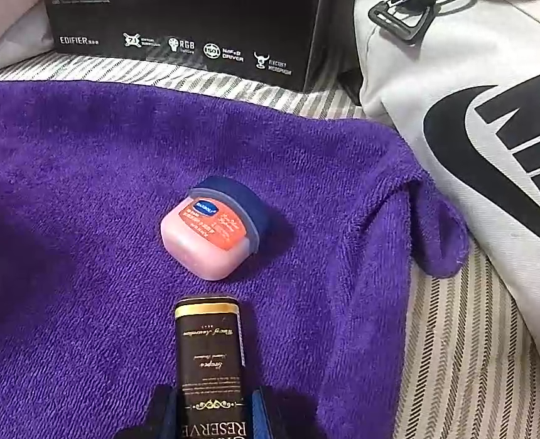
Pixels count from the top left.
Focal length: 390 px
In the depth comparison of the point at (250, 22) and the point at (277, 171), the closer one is the point at (277, 171).
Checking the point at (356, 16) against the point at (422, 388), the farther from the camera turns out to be the point at (356, 16).
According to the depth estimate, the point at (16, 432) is 4 inches from the camera.
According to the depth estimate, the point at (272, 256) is 6 inches from the camera.
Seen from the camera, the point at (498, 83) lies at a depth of 5 inches.
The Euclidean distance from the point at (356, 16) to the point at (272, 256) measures 6 inches.
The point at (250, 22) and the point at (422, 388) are 9 inches apart.
